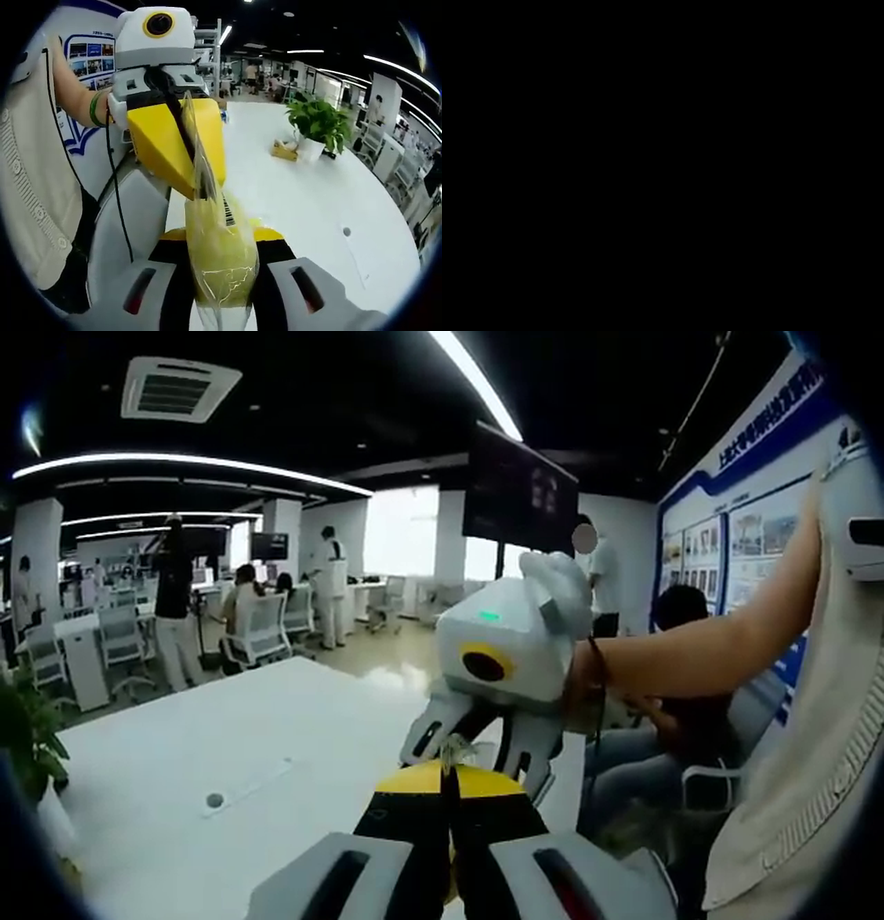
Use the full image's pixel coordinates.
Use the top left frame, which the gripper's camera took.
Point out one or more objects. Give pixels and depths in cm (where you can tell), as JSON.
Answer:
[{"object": "barcode label", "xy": [228, 210]}, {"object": "potted plant", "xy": [318, 127], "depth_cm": 50.1}, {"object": "yellow silicone block", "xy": [221, 273], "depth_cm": 5.4}, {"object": "long white table", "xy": [310, 200], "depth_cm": 46.9}]

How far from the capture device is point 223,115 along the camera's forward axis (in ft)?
3.501

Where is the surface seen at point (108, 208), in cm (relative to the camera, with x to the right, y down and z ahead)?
(-27.6, 10.9, 26.2)

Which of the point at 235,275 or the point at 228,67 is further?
the point at 228,67

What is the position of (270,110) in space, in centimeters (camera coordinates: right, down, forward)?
(51.3, -55.7, 141.0)

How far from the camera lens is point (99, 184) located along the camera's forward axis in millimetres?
1259

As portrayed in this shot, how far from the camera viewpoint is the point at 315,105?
528mm

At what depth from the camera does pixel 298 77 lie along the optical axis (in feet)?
14.872

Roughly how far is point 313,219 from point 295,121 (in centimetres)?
48.4

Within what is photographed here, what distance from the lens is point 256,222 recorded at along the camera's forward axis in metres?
0.394

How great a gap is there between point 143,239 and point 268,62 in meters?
6.483

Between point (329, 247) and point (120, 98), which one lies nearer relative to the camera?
point (120, 98)

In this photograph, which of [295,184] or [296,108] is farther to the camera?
[296,108]

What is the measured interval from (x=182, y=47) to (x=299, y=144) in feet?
2.316

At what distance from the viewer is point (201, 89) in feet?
0.302

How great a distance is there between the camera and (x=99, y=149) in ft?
4.175

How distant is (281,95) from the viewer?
471.9 centimetres

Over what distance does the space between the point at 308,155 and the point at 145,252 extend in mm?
794
